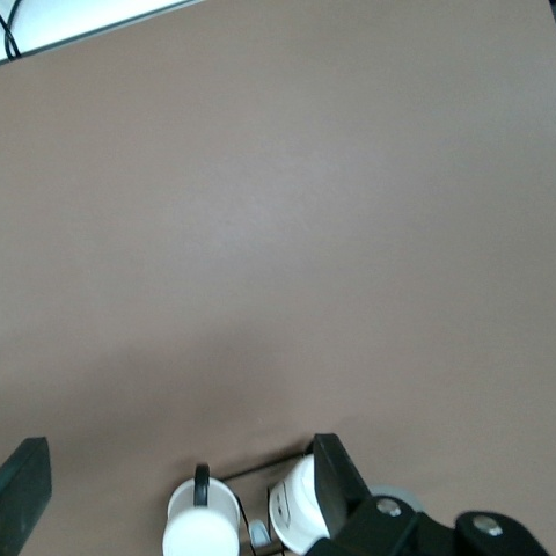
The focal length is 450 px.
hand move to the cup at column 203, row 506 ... right 0.1 inches, down 10.2 inches and forward 13.8 inches
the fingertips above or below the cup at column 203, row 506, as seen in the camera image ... above
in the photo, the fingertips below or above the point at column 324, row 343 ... below
